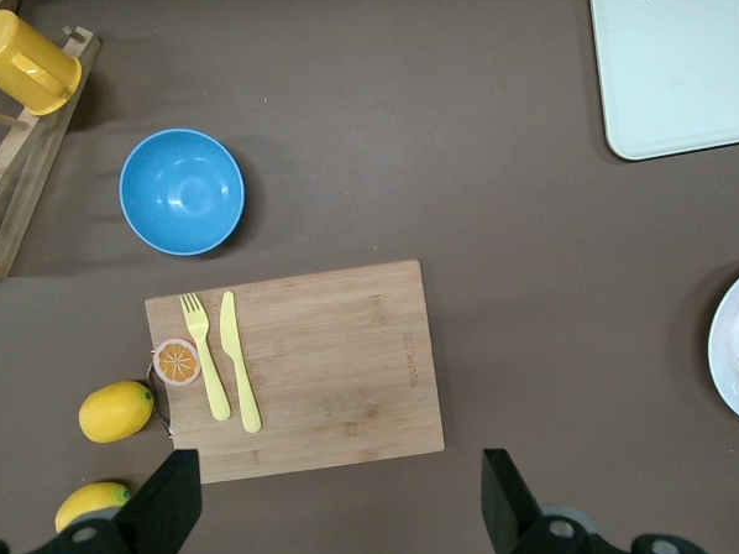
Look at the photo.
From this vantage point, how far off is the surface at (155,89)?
~55.4 centimeters

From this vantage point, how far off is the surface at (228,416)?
~57.7 centimeters

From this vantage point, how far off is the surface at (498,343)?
~58.2 centimeters

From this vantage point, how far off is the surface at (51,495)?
~60.7 centimeters

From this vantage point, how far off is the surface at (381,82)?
~55.1 centimeters

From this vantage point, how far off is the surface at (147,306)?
~56.9 centimeters

